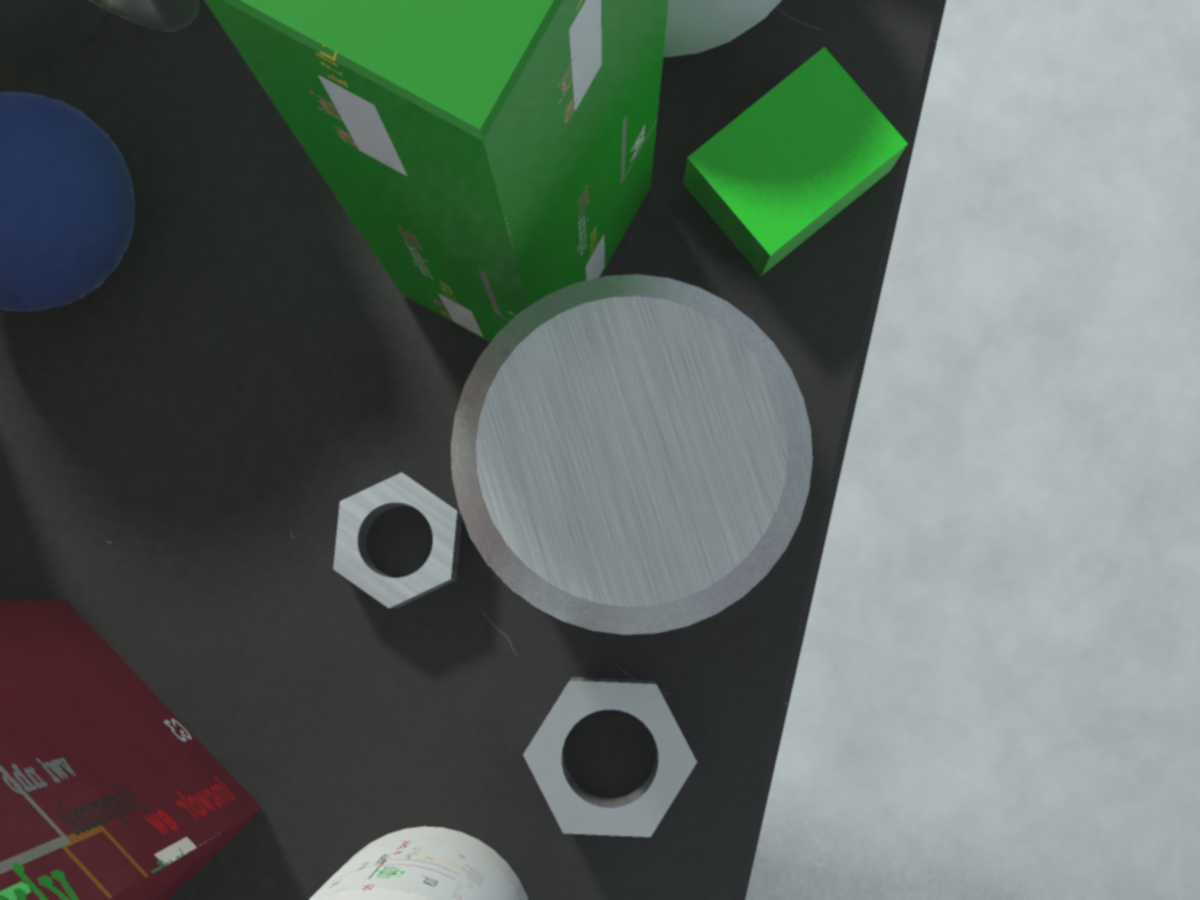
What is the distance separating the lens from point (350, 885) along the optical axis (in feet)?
0.95

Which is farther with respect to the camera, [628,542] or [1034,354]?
[1034,354]

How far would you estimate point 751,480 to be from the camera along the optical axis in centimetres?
23.3

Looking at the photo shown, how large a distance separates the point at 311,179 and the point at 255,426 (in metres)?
0.06

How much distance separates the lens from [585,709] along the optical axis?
0.35m

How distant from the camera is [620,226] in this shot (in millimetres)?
357

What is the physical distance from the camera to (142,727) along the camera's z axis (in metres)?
0.34

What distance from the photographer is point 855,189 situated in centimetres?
35.7

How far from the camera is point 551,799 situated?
0.34 meters

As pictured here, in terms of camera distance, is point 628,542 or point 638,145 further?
point 638,145

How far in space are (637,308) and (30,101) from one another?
0.17 meters

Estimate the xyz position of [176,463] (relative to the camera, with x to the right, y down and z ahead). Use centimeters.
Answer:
(-9.6, 0.3, 36.8)

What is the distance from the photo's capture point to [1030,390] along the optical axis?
994 mm

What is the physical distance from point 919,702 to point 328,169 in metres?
0.78

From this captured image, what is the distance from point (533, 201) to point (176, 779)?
0.15 meters

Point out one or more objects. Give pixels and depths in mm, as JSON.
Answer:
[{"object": "nut", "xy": [628, 808], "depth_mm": 344}]

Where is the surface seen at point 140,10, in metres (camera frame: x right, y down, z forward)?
(-0.098, -0.094, 0.346)

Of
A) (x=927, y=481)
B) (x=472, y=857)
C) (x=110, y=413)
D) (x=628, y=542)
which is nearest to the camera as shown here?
(x=628, y=542)
